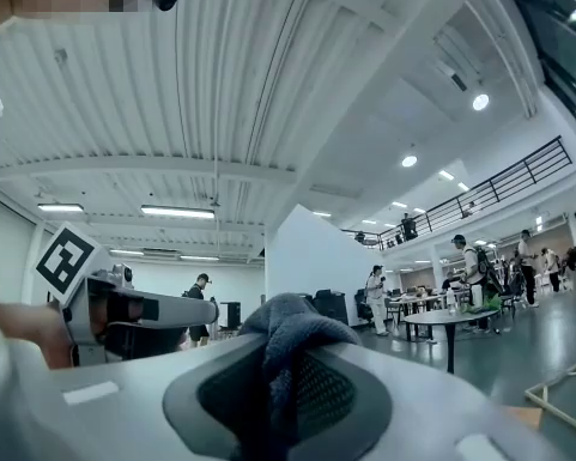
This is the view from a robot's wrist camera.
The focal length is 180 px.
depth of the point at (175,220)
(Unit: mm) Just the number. 3554
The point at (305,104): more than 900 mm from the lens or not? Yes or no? yes
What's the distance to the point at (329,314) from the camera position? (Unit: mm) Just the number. 3243
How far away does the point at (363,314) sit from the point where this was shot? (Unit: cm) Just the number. 425.9
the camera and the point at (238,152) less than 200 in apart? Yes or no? yes
